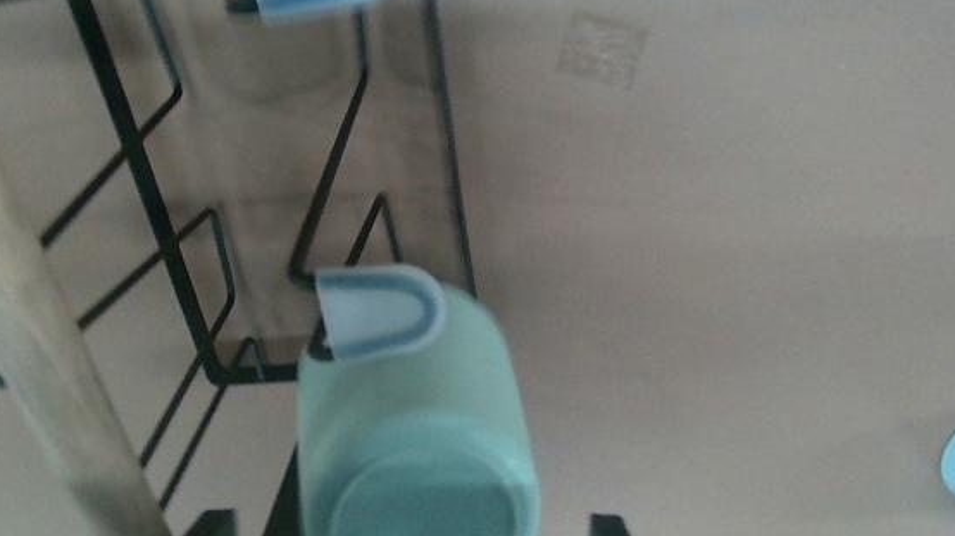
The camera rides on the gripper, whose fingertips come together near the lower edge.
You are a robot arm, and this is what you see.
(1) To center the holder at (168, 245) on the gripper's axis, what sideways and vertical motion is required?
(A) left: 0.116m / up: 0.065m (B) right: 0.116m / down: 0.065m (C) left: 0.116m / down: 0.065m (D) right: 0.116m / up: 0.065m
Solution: A
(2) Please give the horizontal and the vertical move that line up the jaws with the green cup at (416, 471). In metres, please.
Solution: left: 0.002m / up: 0.010m
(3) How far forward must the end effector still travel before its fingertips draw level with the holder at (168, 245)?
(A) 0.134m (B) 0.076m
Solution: A
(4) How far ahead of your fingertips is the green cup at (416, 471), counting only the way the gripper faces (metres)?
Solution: 0.017m
